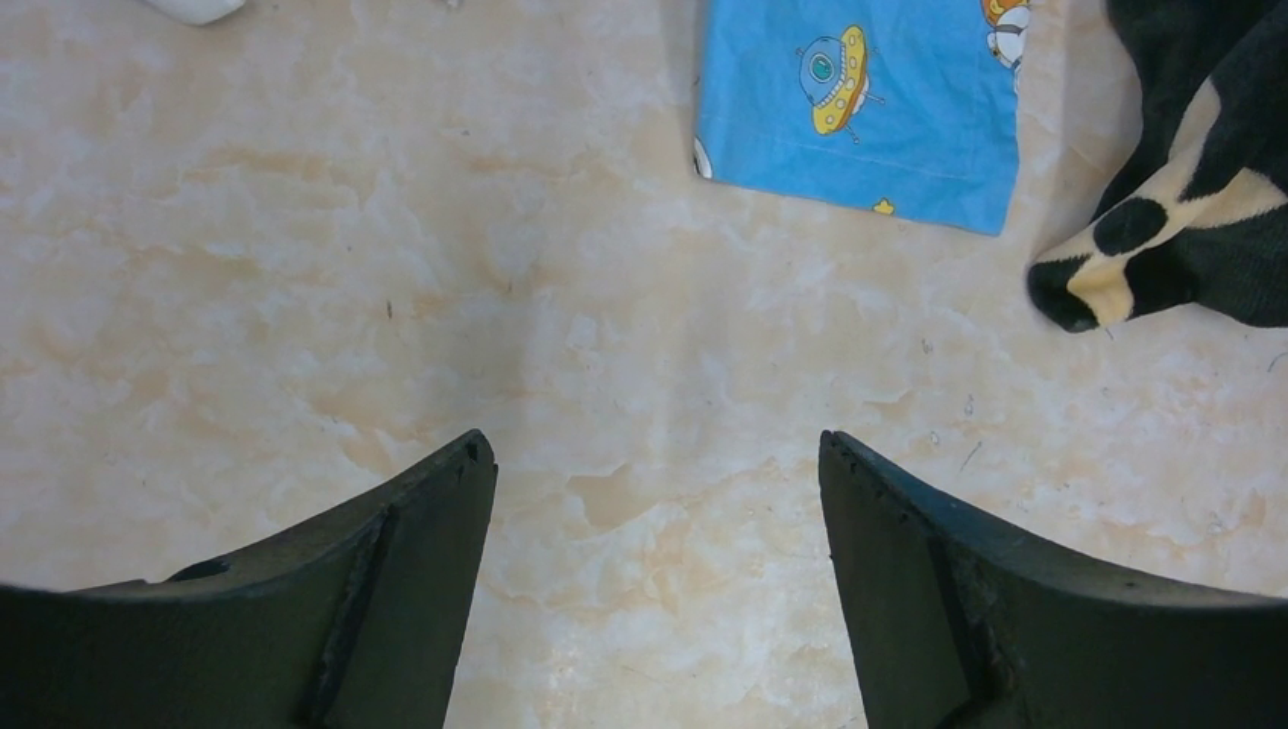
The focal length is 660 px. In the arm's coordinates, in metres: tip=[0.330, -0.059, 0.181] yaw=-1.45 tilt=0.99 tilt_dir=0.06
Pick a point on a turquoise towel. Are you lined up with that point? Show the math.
Turquoise towel: pixel (855, 102)
Going straight down, the gripper lands at: (620, 447)
Offset right in the picture ~ 0.117 m
Offset up in the picture ~ 0.174 m
Picture right, in the arm's axes = (cos(yaw), sin(yaw)) = (cos(-1.45), sin(-1.45)) = (0.121, -0.993)
Picture up, in the arm's axes = (-sin(yaw), cos(yaw)) = (0.993, 0.121)
Move = offset right * picture right + offset up * picture up = 0.117 * (0.121, -0.993) + 0.174 * (0.993, 0.121) = (0.187, -0.095) m
New position = tip + move = (0.330, -0.059) + (0.187, -0.095) = (0.517, -0.154) m
Length of the move = sqrt(0.187**2 + (-0.095)**2) = 0.210 m
Lined up (within 0.02 m)? 0.210 >= 0.02, so no
